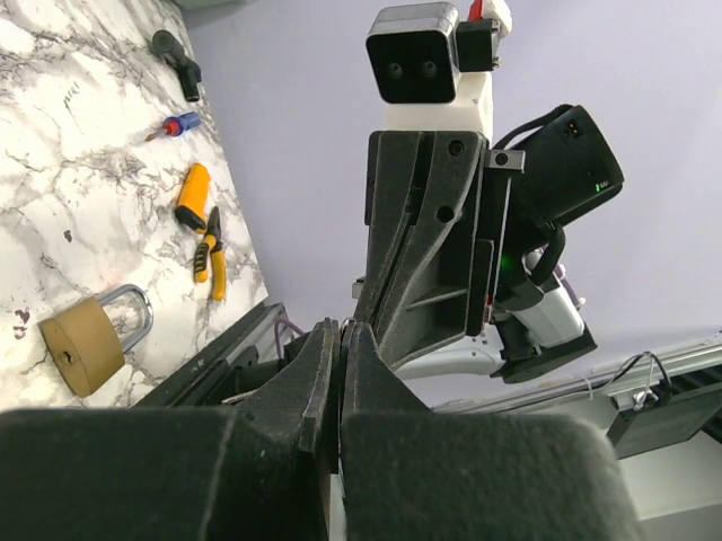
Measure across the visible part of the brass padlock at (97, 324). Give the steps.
Actual span ≈ 5.4 cm
Edge pixels: (85, 299), (120, 367)
Apparent span = √((120 - 85)² + (367 - 299)²) = 76 px
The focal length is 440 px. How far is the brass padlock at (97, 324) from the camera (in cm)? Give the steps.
Distance = focal length × actual span / apparent span = 440 × 5.4 / 76 = 31.3 cm
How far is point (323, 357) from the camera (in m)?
0.104
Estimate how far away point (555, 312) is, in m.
0.450
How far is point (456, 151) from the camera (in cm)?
20.5
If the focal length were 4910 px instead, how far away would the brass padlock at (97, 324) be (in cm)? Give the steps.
Distance = focal length × actual span / apparent span = 4910 × 5.4 / 76 = 348.9 cm
